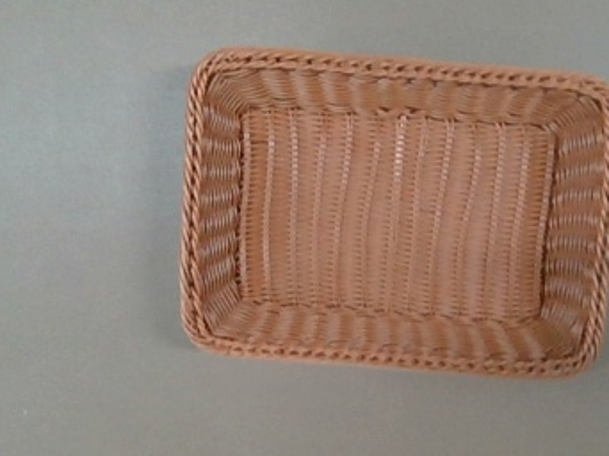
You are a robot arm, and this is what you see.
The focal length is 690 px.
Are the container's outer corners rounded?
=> Yes, they're rounded.
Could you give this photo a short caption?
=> Brown woven basket on grey surface
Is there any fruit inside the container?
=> No, no fruit.
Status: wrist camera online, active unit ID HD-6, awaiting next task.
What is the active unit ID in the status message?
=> The active unit ID is HD-6.
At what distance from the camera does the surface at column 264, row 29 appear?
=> 60.8 cm
